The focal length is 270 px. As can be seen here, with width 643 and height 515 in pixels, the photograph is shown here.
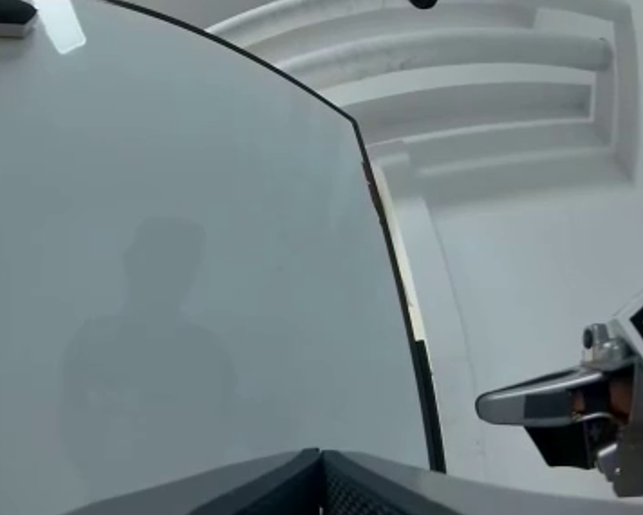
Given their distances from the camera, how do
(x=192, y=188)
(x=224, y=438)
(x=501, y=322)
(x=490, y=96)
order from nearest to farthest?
(x=224, y=438), (x=192, y=188), (x=501, y=322), (x=490, y=96)

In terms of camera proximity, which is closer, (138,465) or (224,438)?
(138,465)

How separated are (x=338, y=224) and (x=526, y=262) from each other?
68.8 cm

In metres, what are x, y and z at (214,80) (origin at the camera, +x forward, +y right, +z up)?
(0.403, -0.168, 0.292)

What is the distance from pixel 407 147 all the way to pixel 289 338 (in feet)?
3.210

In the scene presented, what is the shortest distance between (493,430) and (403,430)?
472 millimetres

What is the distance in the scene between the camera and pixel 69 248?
18.4cm

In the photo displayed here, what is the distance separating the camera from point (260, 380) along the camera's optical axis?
0.247 m

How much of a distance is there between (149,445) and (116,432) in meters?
0.028

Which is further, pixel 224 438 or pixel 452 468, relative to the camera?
pixel 452 468

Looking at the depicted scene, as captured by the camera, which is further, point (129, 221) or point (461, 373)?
point (461, 373)

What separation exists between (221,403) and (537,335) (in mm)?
862

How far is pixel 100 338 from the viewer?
0.565 feet

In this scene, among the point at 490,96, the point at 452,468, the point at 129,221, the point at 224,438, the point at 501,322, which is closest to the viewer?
the point at 224,438

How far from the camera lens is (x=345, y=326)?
361 mm

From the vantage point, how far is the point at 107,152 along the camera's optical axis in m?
0.240

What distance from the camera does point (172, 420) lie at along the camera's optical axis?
17.9cm

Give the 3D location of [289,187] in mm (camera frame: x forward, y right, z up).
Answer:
(408, -46, 105)

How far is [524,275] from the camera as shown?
0.737m

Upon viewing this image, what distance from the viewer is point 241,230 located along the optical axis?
31.3 cm

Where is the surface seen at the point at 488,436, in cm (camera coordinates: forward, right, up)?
(57.6, 47.3, -47.3)

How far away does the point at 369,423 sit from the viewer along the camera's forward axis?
31.1 cm

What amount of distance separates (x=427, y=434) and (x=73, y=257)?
1.731 ft
